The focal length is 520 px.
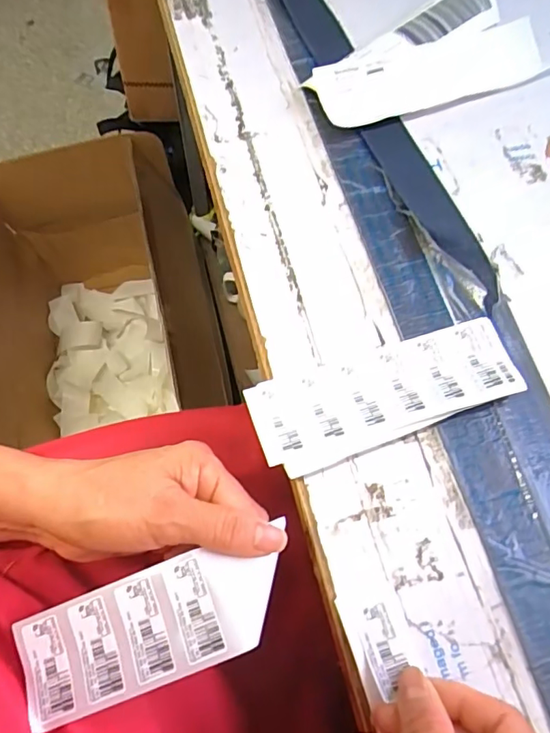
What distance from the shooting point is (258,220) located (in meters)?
0.384

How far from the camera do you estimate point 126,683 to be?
9.23 inches

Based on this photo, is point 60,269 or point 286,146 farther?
point 60,269

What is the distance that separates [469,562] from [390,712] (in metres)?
0.090

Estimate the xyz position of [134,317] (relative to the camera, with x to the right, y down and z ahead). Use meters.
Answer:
(-0.311, -0.108, 1.140)

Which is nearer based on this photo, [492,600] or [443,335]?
[492,600]

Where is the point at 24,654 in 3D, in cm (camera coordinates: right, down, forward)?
(-12.3, 14.2, 24.6)

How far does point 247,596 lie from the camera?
24.7 cm

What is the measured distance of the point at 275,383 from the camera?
1.041 feet

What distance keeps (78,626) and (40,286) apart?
0.970m

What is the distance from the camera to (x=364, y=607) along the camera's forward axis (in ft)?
0.890

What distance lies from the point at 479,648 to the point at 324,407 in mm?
152

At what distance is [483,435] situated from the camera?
1.042ft

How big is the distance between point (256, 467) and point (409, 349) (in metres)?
0.145

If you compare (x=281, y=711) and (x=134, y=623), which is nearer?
(x=134, y=623)

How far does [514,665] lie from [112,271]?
108.8cm

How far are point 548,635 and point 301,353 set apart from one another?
208mm

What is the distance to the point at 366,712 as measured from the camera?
258 millimetres

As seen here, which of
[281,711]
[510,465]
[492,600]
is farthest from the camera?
[281,711]

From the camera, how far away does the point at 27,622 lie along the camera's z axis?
0.818 ft

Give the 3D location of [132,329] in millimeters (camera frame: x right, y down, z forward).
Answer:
(-311, -78, 1128)

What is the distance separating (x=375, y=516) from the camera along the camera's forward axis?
29.7cm

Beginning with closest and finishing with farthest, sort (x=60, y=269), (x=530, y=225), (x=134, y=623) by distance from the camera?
(x=134, y=623), (x=530, y=225), (x=60, y=269)
